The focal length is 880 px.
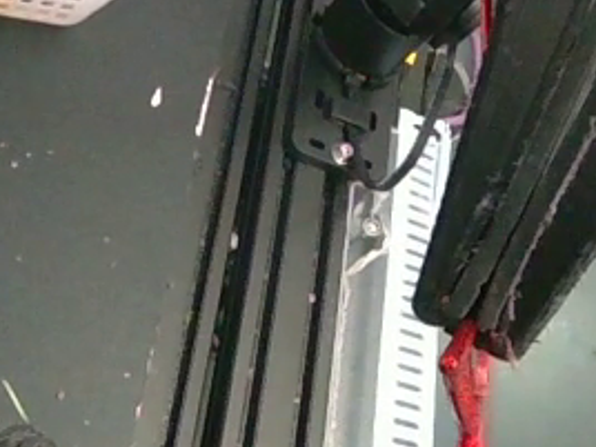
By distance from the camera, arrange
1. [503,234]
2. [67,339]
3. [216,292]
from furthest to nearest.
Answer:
1. [216,292]
2. [67,339]
3. [503,234]

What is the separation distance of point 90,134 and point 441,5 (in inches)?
8.15

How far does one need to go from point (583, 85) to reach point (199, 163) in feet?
1.448

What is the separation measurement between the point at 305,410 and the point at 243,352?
47 millimetres

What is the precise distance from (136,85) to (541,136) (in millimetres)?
452

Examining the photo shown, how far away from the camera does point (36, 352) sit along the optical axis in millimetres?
425

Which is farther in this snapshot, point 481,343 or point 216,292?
point 216,292

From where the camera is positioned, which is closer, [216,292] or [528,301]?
[528,301]

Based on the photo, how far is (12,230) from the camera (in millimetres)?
442

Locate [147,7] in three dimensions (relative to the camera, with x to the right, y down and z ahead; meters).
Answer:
(-0.092, -0.133, 0.536)

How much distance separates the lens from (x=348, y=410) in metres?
0.489

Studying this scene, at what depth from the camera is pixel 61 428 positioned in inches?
16.41

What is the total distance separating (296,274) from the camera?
51.0cm

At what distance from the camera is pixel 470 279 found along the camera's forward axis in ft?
0.284

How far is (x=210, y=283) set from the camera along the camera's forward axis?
0.486 meters

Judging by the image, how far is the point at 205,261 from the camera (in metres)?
0.491

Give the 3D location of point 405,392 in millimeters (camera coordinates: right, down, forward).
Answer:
(63, 97, 509)

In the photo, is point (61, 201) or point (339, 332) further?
point (339, 332)

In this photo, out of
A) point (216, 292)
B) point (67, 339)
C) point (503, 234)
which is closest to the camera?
point (503, 234)

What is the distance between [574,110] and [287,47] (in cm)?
50.6

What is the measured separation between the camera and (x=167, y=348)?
18.15 inches

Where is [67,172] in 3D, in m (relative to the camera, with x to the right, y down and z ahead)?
(-0.121, -0.027, 0.468)

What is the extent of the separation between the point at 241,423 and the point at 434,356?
134mm
